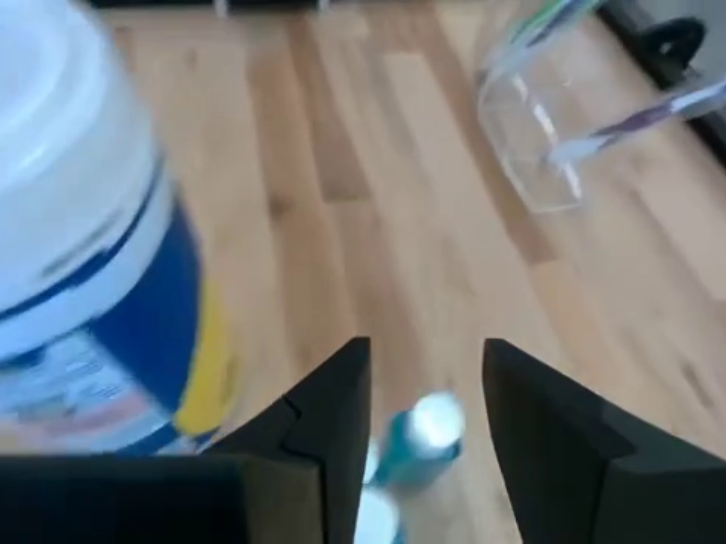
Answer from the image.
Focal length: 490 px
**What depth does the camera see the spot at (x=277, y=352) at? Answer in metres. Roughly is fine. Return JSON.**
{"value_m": 0.31}

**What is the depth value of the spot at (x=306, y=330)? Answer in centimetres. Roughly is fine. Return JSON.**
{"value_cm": 32}

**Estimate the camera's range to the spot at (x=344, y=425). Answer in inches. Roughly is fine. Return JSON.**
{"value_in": 3}

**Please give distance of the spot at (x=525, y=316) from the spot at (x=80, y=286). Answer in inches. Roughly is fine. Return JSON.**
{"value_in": 11}

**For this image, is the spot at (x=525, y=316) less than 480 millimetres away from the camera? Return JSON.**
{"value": true}

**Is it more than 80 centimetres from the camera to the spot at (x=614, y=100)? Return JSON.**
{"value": false}

